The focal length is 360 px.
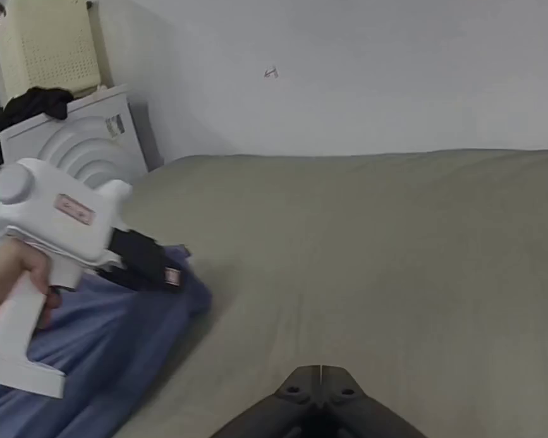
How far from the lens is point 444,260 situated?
47.7 cm

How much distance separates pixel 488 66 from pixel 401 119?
301 mm

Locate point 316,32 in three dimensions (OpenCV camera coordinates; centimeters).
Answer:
(11.5, -56.6, 99.2)

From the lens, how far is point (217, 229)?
740mm

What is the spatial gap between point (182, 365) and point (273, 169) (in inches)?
27.26

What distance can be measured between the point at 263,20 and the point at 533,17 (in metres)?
0.813

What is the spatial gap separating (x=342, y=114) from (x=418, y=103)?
0.238m

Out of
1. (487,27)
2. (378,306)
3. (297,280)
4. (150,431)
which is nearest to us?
(150,431)

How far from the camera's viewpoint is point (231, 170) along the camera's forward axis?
1088 millimetres

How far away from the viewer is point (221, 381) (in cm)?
38.5

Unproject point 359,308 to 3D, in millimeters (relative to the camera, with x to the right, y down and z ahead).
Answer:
(107, 114, 440)

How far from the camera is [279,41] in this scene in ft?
3.492

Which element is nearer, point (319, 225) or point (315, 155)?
point (319, 225)

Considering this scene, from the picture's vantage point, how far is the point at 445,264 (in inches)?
18.41

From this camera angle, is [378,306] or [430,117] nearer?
[378,306]

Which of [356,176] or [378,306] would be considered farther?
[356,176]

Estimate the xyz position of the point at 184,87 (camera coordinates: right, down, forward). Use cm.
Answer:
(-35.8, -50.7, 132.8)

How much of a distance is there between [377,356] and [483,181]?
51.1cm

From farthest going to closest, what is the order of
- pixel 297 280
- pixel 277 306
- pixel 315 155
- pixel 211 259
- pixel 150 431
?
pixel 315 155, pixel 211 259, pixel 297 280, pixel 277 306, pixel 150 431

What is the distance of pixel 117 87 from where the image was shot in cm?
126.8

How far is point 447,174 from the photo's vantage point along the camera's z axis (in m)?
0.741

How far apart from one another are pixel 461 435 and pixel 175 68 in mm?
1428

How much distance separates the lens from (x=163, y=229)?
2.638 ft
